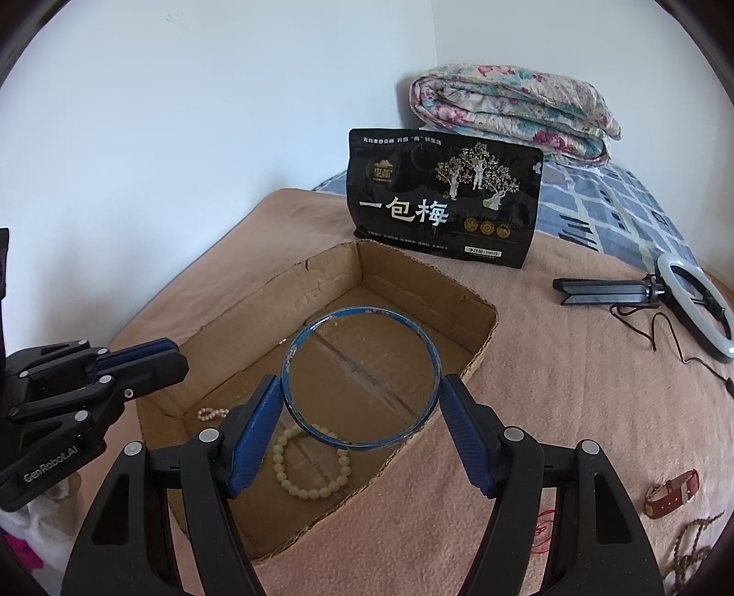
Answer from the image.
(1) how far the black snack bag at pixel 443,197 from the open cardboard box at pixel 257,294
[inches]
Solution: 9.0 inches
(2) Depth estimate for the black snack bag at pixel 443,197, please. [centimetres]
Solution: 30.3 centimetres
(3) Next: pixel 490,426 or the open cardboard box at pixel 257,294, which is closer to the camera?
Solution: Pixel 490,426
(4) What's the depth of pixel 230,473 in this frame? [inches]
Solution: 2.4 inches
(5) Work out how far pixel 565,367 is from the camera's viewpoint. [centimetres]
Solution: 21.0 centimetres
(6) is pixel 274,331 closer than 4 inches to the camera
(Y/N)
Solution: N
